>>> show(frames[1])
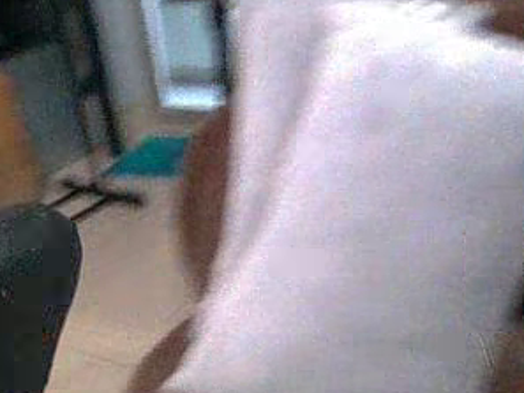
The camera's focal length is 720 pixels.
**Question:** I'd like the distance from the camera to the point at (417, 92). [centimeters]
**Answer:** I'd estimate 59.8cm.

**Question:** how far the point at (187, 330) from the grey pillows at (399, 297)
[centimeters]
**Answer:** Roughly 40.6cm.

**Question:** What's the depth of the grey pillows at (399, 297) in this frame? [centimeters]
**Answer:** Looks like 56.9cm.

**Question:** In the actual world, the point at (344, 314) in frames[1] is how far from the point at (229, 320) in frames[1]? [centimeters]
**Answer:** 11.3cm or so.

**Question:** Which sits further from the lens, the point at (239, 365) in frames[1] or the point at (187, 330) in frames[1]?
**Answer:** The point at (187, 330) in frames[1] is further.

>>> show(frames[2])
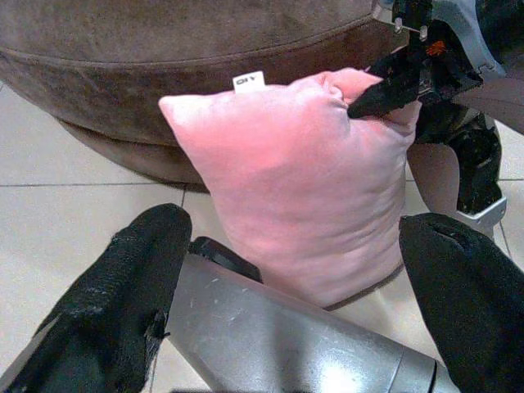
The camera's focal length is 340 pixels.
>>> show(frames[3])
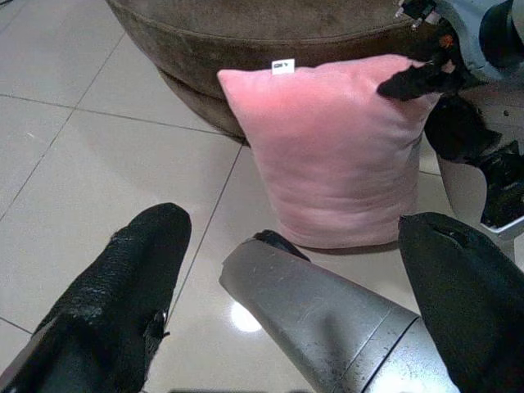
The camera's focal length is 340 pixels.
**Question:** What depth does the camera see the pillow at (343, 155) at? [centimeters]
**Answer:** Around 43.9cm.

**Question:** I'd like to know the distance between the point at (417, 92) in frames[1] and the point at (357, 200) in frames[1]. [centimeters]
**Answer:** Estimated: 10.3cm.

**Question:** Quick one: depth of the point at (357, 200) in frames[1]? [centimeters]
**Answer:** 59.4cm or so.

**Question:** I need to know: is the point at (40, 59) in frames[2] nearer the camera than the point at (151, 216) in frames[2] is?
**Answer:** No.

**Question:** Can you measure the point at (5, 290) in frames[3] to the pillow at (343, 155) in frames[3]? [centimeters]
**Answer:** They're about 82.8cm apart.

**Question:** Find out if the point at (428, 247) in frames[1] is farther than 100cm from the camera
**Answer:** No.

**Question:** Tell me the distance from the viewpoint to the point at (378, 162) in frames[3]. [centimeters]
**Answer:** Looks like 44.1cm.

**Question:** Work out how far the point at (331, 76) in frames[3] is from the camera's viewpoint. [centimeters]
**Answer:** Around 39.2cm.

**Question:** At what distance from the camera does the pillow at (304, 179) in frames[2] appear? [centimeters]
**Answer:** It's 33.5cm away.

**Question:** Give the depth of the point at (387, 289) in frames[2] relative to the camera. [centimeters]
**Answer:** The point at (387, 289) in frames[2] sits about 55.2cm away.

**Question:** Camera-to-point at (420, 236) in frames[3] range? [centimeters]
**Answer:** About 9.2cm.

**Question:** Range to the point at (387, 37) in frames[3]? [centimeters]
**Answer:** Roughly 41.1cm from the viewpoint.

